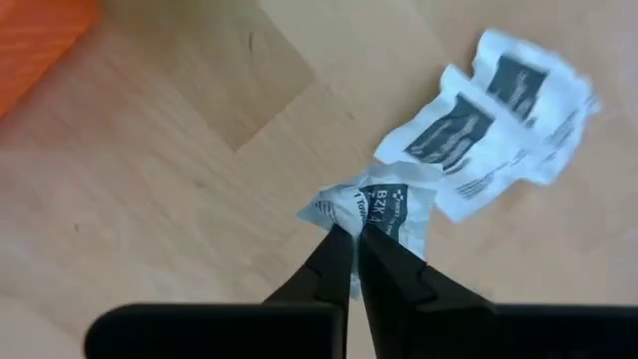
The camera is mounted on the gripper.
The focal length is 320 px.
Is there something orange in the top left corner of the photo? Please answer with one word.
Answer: Yes
Can you tell me which is farther away, the spot at pixel x=100, y=209 or the white packet seen at x=384, y=211?
Answer: the spot at pixel x=100, y=209
which is nearer, the spot at pixel x=447, y=18 or the spot at pixel x=594, y=269
Answer: the spot at pixel x=447, y=18
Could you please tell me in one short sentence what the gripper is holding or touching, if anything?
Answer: The gripper is pinching a small white packet with a dark printed label.
Find the real distance, not the image one, between the spot at pixel x=597, y=62 and the white packet seen at x=384, y=211. Round it. Write numbers in words.
Answer: eleven centimetres
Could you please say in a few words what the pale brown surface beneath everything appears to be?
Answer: A wooden surface
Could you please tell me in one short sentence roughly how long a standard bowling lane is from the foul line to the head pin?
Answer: A standard bowling lane is about 18 metres (60 feet) long from the foul line to the head pin.
The spot at pixel x=349, y=34 closer than 6.7 centimetres to the lens? Write 1 for yes and 0 for no.
Answer: 0
